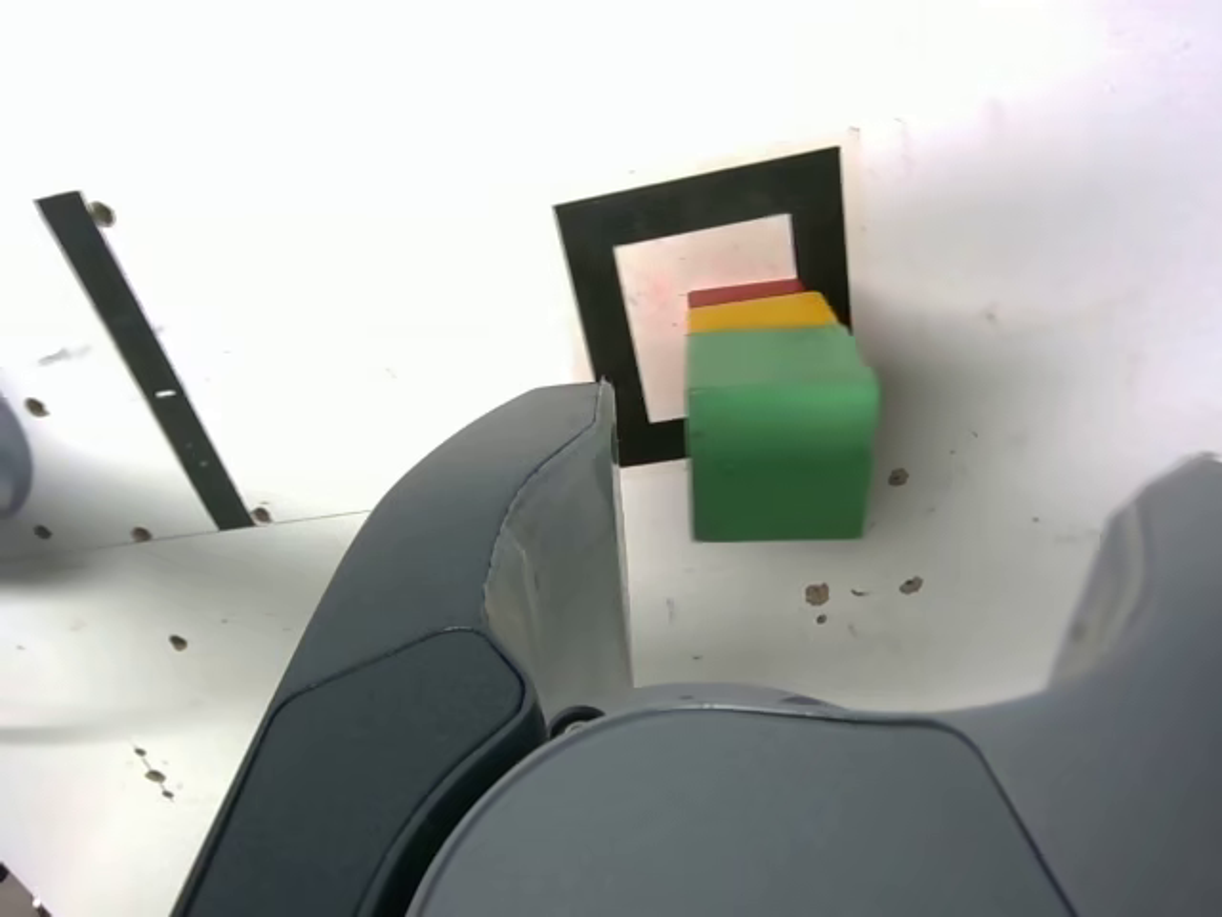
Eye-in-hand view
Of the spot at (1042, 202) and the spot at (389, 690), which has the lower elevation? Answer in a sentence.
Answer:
The one that's lower is the spot at (1042, 202).
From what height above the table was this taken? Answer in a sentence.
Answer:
The lens's height over the table is 10.5 in.
